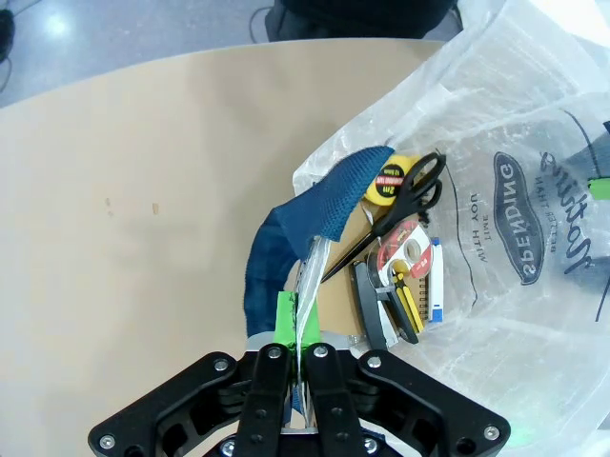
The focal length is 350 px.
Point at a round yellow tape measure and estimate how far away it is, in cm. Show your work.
Position in the image: (382, 190)
Opposite edges: (374, 204), (404, 156)
Span in the image = sqrt((404 - 374)**2 + (204 - 156)**2) = 57 px
Real span ~ 5.9 cm
Depth = focal length * real span / span in the image = 350 * 5.9 / 57 = 36.2 cm
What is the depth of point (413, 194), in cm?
35.1
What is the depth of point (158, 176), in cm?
36.3
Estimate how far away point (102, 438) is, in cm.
6.6
